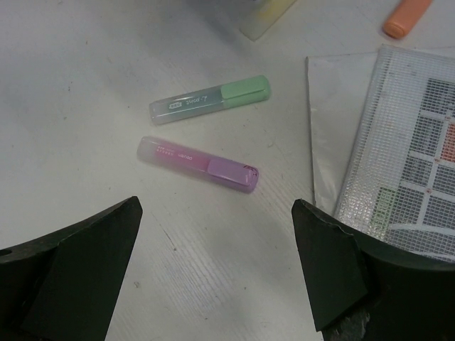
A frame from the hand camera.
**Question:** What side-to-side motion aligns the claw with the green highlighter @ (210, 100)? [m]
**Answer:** 0.011 to the left

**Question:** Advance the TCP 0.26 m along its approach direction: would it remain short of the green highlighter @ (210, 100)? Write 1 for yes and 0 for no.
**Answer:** 0

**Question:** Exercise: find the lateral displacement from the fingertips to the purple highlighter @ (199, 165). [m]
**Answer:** 0.020 to the left

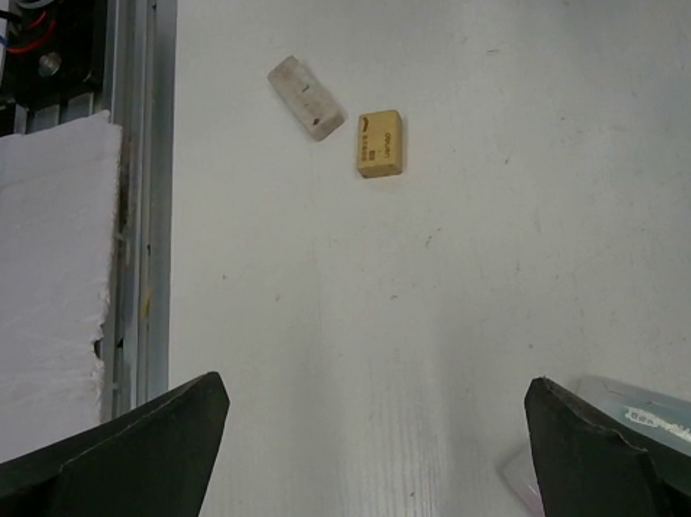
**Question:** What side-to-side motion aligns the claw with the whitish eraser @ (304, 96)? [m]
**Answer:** 0.049 to the left

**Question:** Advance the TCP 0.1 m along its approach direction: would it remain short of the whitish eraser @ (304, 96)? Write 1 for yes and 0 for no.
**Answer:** 1

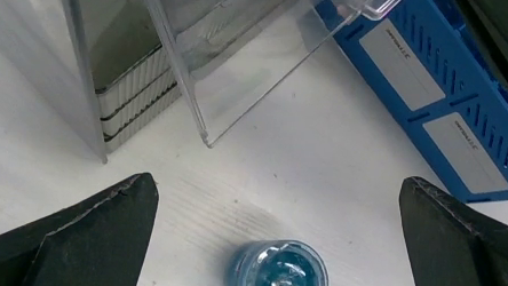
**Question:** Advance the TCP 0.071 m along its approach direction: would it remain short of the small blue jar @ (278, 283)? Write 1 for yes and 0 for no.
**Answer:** 0

